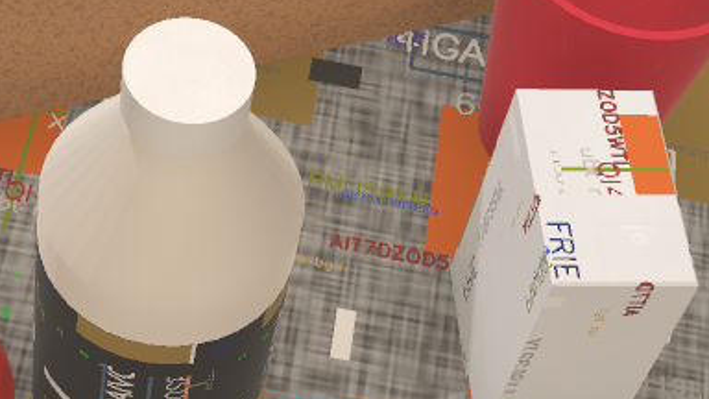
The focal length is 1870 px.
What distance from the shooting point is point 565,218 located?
499mm

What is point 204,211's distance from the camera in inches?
17.00

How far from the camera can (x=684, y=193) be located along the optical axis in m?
0.631

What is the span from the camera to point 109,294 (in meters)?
0.441

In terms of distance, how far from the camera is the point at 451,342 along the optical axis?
1.920ft

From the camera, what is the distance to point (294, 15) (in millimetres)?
618
